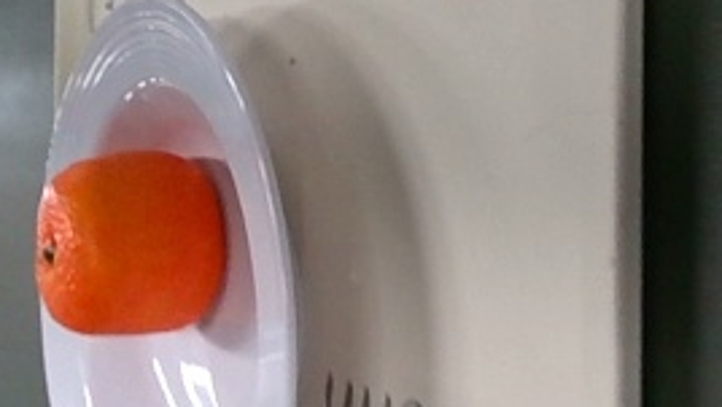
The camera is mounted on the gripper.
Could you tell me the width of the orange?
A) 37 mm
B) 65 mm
B)
